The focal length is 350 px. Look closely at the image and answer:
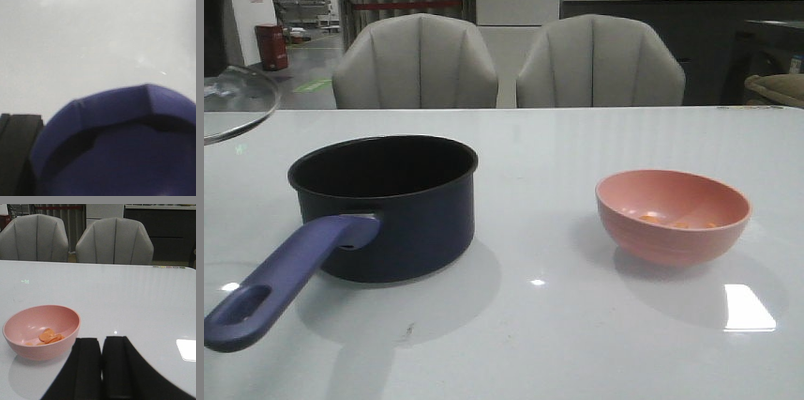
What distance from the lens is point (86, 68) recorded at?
0.997 ft

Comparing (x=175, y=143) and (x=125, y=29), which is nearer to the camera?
(x=175, y=143)

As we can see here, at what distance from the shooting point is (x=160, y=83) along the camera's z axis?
0.979ft

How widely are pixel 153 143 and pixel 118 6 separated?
220 millimetres

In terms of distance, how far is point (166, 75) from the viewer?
0.972 ft

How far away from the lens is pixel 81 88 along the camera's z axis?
0.31 metres

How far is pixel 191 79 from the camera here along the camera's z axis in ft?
0.96

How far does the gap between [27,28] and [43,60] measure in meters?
0.03

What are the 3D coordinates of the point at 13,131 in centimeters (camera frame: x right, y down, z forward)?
(-2.2, 0.9, 9.8)

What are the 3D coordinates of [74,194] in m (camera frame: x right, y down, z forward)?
(-0.006, 0.025, 0.096)

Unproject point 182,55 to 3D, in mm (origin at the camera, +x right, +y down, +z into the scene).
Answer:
(72, -36, 292)

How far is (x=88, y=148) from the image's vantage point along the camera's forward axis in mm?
93

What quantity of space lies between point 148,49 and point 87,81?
0.197 feet

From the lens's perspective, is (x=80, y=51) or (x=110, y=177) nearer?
(x=110, y=177)

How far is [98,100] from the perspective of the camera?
89 mm

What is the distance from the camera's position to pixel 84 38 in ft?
0.99

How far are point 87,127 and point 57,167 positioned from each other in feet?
0.04

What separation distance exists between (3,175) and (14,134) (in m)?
0.01

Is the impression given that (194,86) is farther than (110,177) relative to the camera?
Yes

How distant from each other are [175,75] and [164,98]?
0.703 ft

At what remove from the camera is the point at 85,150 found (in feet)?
0.31
